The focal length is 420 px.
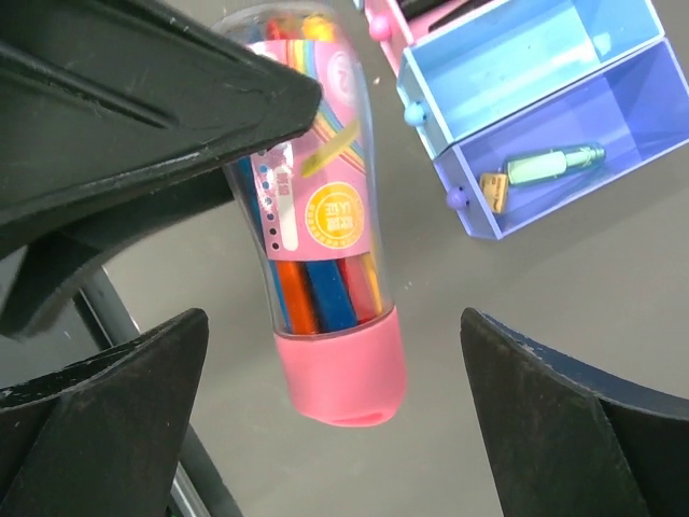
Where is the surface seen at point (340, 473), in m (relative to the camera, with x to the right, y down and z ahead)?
(-0.003, 0.196, 0.390)

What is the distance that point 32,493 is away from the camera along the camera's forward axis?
2.57 inches

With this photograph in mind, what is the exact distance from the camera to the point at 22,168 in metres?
0.090

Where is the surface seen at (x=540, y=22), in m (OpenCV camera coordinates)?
(0.169, -0.206, 0.357)

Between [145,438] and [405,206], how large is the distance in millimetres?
308

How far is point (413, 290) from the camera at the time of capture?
37.9 centimetres

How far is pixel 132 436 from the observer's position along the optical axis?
0.310 ft

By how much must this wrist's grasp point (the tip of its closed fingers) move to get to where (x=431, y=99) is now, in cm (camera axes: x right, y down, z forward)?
(6.5, -13.5, 14.7)

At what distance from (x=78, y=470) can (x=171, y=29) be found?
0.307ft

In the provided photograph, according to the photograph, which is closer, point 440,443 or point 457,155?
point 457,155

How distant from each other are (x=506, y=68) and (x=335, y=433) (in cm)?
35.8

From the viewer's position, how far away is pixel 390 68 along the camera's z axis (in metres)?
0.370

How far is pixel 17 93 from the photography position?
3.54 inches

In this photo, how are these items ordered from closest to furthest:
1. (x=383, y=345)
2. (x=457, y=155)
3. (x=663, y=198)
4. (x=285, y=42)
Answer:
(x=285, y=42)
(x=383, y=345)
(x=457, y=155)
(x=663, y=198)

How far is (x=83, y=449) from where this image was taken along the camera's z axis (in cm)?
7.6

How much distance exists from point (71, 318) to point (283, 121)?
1.269 feet

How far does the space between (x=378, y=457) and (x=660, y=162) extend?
0.364m

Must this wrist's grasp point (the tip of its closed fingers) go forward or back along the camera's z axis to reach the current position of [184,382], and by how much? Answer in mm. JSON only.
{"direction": "back", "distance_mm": 23}

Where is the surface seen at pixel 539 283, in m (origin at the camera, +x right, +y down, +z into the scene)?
(0.175, 0.019, 0.375)

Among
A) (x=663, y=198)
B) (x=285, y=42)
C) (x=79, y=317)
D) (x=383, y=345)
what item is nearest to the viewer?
(x=285, y=42)

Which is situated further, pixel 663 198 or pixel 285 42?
pixel 663 198

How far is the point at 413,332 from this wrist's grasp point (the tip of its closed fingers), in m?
0.245

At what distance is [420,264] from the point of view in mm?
378

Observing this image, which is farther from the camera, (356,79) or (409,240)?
(409,240)

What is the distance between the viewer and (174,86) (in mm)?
97

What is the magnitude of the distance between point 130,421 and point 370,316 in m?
0.070

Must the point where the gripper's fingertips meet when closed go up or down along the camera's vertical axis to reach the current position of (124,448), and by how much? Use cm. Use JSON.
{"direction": "down", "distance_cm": 2.1}
